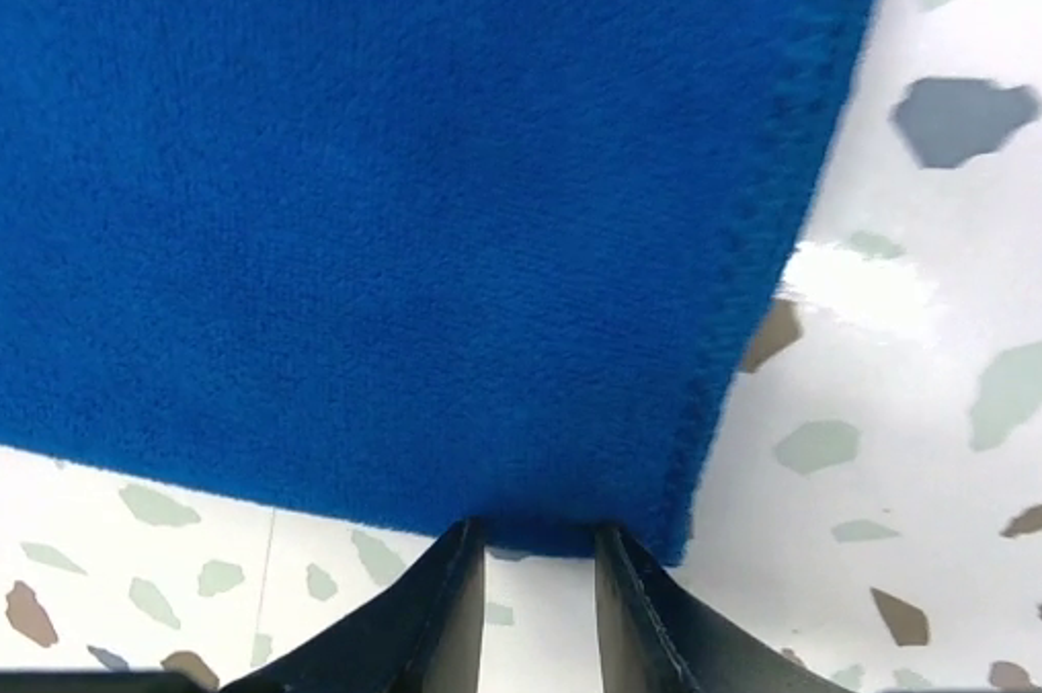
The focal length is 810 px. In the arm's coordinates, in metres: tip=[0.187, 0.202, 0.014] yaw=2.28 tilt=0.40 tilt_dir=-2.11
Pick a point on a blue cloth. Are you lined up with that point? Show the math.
Blue cloth: at (403, 236)
Where the gripper would land: (539, 537)
Gap right in the picture: about -0.019 m
Gap up in the picture: about 0.057 m
Picture right, in the arm's axes = (cos(yaw), sin(yaw)) = (cos(2.28), sin(2.28)) = (-0.651, 0.759)
Picture up, in the arm's axes = (-sin(yaw), cos(yaw)) = (-0.759, -0.651)
Move = gap right * picture right + gap up * picture up = -0.019 * (-0.651, 0.759) + 0.057 * (-0.759, -0.651) = (-0.031, -0.052) m
Target = tip + move = (0.187, 0.202) + (-0.031, -0.052) = (0.156, 0.150) m
Length of the move = sqrt((-0.031)^2 + (-0.052)^2) = 0.061 m
Lined up (within 0.02 m)? 0.061 >= 0.02, so no
